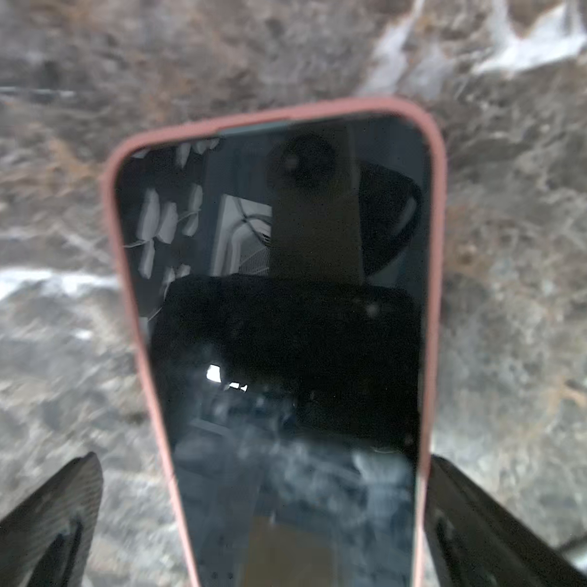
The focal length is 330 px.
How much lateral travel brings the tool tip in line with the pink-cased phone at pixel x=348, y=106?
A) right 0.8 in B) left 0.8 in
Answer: A)
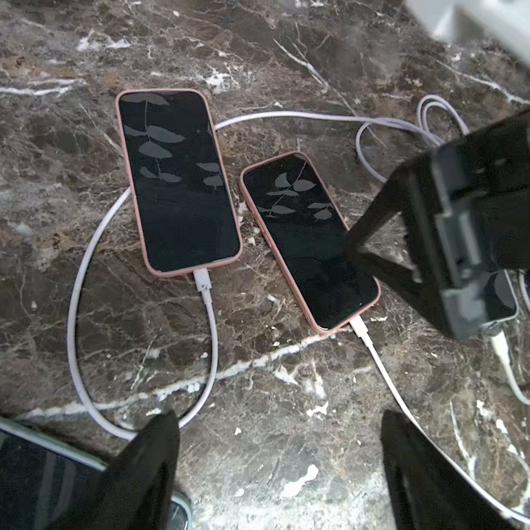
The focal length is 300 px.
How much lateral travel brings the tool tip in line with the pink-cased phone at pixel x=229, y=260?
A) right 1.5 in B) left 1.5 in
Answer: B)
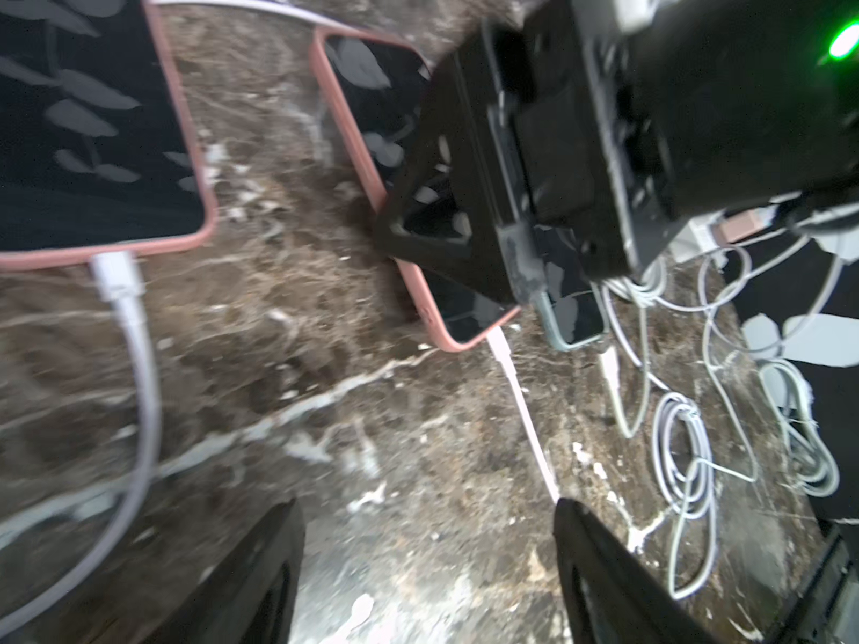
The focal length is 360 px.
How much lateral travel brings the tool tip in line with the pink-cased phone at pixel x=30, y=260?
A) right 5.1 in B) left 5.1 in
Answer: B)
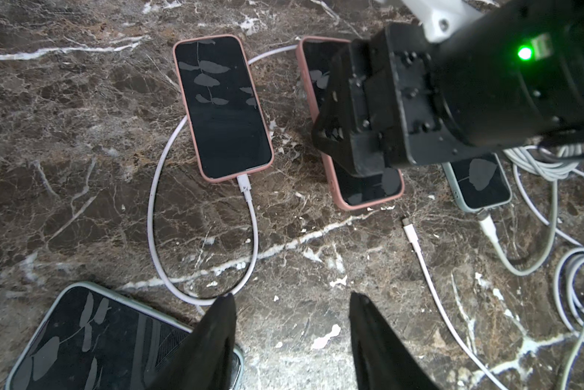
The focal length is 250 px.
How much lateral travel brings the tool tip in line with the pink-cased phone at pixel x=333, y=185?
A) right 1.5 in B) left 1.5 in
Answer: A)
